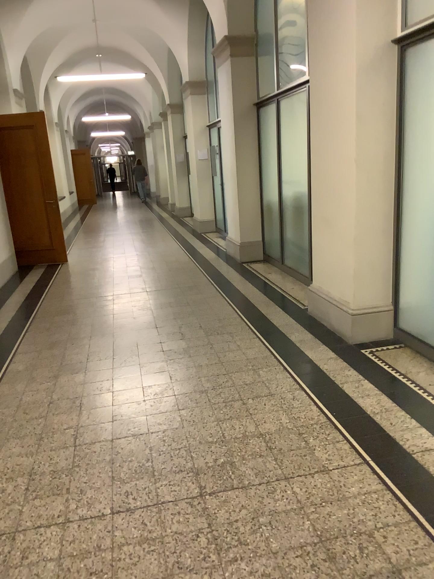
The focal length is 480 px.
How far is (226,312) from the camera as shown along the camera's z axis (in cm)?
471

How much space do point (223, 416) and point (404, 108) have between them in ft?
8.24

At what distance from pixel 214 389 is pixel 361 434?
101 cm

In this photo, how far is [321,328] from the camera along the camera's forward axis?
4195 millimetres

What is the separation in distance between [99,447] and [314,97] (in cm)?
299

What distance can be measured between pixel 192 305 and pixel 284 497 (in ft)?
9.87

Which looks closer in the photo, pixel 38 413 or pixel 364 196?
pixel 38 413

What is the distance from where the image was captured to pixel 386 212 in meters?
3.67

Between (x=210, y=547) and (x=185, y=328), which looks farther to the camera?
(x=185, y=328)

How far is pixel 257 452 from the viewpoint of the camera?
2467 millimetres

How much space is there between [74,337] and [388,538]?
3.21m

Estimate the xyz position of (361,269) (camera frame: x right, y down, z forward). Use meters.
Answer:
(1.10, -0.14, 3.69)

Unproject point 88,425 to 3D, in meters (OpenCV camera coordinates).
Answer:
(-0.76, 0.81, 2.83)

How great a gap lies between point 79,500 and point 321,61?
336 centimetres

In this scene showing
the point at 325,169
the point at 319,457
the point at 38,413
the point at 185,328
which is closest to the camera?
the point at 319,457

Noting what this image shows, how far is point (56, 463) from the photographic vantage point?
2.49 m

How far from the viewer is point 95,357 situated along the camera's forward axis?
3857 mm

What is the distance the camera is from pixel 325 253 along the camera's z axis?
13.8 feet

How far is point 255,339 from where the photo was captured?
401 cm

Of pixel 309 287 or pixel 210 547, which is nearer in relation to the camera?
pixel 210 547

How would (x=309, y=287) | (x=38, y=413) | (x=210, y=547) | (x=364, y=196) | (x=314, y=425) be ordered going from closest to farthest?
1. (x=210, y=547)
2. (x=314, y=425)
3. (x=38, y=413)
4. (x=364, y=196)
5. (x=309, y=287)

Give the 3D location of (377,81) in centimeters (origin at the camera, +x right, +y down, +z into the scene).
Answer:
(112, -145, 339)

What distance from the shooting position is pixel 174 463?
242 centimetres
